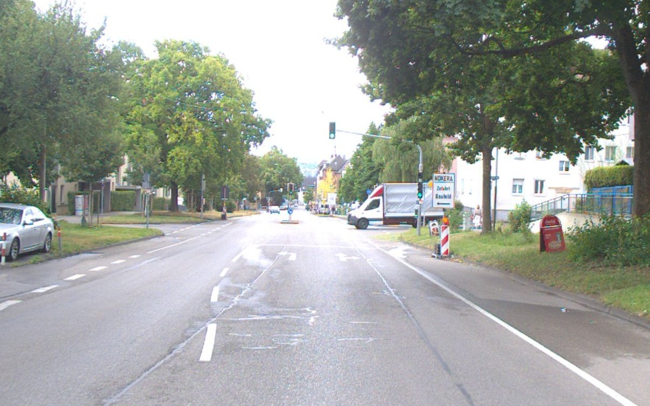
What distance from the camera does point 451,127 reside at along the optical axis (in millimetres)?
36087

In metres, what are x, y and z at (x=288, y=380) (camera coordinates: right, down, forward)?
(-0.35, 1.59, 8.16)

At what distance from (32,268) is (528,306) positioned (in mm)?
14518

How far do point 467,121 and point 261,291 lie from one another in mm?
22075

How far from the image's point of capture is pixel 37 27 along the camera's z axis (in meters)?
30.6

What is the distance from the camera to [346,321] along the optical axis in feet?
42.6

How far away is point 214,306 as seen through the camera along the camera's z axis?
1475cm

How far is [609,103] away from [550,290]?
9.98 meters

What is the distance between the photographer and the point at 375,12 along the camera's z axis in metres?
15.7

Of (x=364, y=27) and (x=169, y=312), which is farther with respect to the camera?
(x=364, y=27)

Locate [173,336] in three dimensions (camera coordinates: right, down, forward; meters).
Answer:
(-1.90, 1.61, 11.06)

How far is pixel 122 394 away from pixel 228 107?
6343cm

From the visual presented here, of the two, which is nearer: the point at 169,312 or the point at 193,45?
the point at 169,312

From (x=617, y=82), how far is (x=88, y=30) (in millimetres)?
18836

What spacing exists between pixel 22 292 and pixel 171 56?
5740 centimetres

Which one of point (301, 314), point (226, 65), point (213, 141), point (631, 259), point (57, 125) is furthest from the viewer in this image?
point (226, 65)

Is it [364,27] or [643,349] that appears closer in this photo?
[643,349]

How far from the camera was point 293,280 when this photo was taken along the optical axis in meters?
20.8

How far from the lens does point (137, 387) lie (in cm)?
780

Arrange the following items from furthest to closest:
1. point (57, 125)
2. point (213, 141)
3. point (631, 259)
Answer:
point (213, 141)
point (57, 125)
point (631, 259)

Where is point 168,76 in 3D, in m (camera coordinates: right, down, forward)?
(-12.40, -9.59, 69.91)

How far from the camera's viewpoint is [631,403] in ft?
23.4

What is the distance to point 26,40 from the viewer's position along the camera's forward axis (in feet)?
90.8
